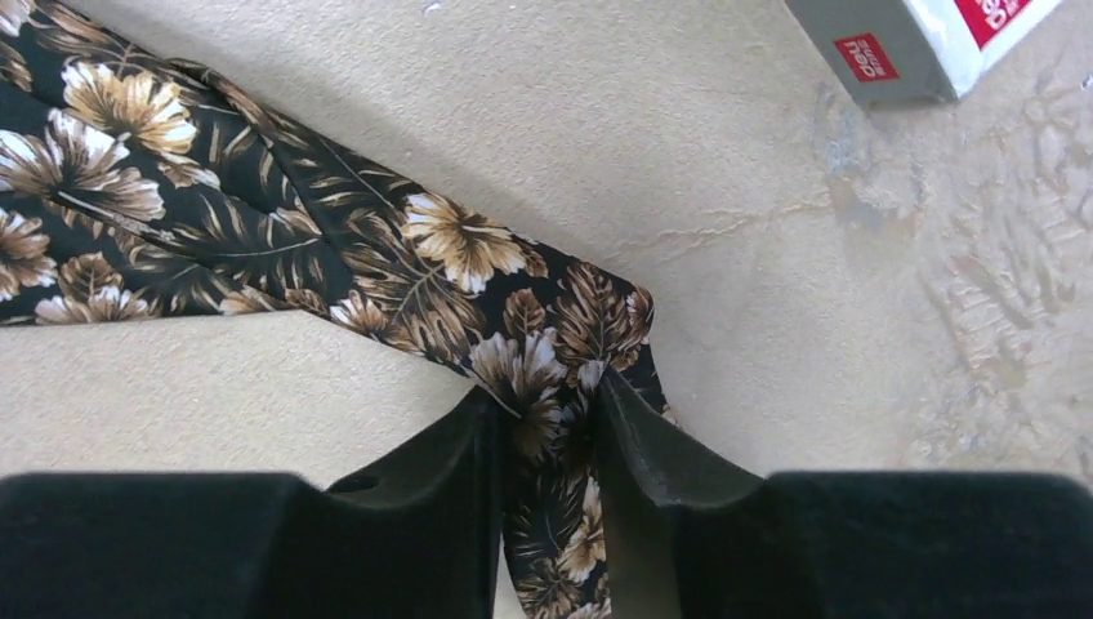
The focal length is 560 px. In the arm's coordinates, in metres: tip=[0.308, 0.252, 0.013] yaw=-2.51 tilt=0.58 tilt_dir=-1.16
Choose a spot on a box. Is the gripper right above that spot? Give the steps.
Box: at (909, 50)
Spot straight below the gripper: (550, 375)
Offset right in the image: about 0.068 m
Offset up in the image: about 0.078 m
Image right, in the arm's axes = (cos(yaw), sin(yaw)) = (cos(-2.51), sin(-2.51)) = (-0.807, -0.590)
Image up, in the arm's axes = (-sin(yaw), cos(yaw)) = (0.590, -0.807)
Move = offset right * image right + offset up * image up = 0.068 * (-0.807, -0.590) + 0.078 * (0.590, -0.807) = (-0.009, -0.103) m
Target = tip + move = (0.308, 0.252) + (-0.009, -0.103) = (0.299, 0.149) m
Length of the move = sqrt((-0.009)^2 + (-0.103)^2) = 0.103 m
Lined up (within 0.02 m)? 0.103 >= 0.02, so no
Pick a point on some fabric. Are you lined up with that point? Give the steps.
Fabric: at (187, 209)
Spot straight below the gripper: (550, 375)
Offset right in the image: about -0.077 m
Offset up in the image: about 0.047 m
Image right, in the arm's axes = (cos(yaw), sin(yaw)) = (cos(-2.51), sin(-2.51)) = (-0.807, -0.590)
Image up, in the arm's axes = (-sin(yaw), cos(yaw)) = (0.590, -0.807)
Move = offset right * image right + offset up * image up = -0.077 * (-0.807, -0.590) + 0.047 * (0.590, -0.807) = (0.090, 0.008) m
Target = tip + move = (0.308, 0.252) + (0.090, 0.008) = (0.398, 0.260) m
Length of the move = sqrt(0.090^2 + 0.008^2) = 0.090 m
Lined up (within 0.02 m)? 0.090 >= 0.02, so no
